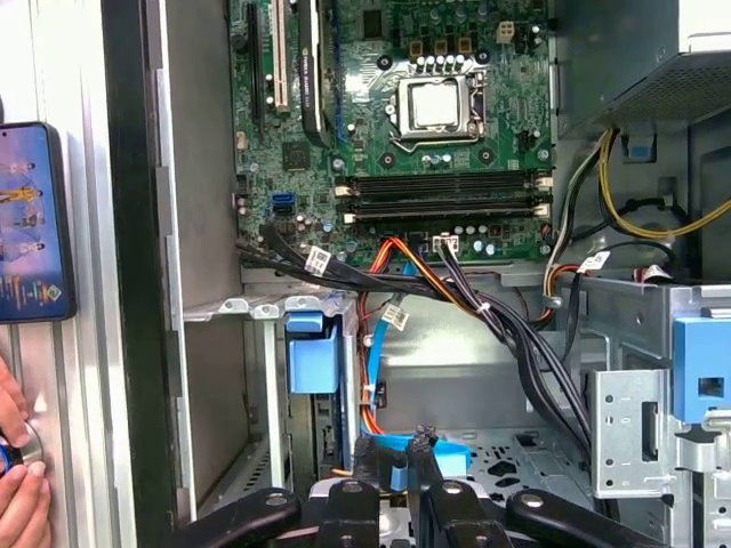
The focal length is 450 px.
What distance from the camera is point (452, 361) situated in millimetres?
372

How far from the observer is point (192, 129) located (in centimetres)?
27.6

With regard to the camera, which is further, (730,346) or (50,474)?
(50,474)

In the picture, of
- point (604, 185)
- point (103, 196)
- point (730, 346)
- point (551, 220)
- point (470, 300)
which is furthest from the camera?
point (103, 196)

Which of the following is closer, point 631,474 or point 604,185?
point 631,474

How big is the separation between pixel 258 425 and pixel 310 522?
0.292 m

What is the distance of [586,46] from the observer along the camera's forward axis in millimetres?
296

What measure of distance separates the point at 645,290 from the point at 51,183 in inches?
17.03

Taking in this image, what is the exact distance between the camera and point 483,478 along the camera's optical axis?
31.3cm

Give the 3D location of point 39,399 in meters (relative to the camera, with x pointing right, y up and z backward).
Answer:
(-0.288, -0.106, -0.395)

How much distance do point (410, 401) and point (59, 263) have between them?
1.034ft

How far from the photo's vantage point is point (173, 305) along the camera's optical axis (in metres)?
0.210

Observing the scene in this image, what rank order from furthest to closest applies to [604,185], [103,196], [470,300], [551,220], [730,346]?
[103,196] > [551,220] > [604,185] > [470,300] > [730,346]

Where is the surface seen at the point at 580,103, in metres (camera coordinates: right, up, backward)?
(0.148, 0.121, -0.308)

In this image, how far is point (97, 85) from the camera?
37.6 cm

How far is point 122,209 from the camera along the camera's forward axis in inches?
7.91

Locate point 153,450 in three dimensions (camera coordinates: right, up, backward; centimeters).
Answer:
(-9.8, -7.9, -20.7)

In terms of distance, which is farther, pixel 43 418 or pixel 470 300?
pixel 43 418

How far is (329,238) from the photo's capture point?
1.155 feet

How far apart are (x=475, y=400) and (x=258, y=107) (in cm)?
28.9

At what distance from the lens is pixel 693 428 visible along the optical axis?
8.13 inches

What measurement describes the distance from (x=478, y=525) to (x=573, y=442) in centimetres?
18.1

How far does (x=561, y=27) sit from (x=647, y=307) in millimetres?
238
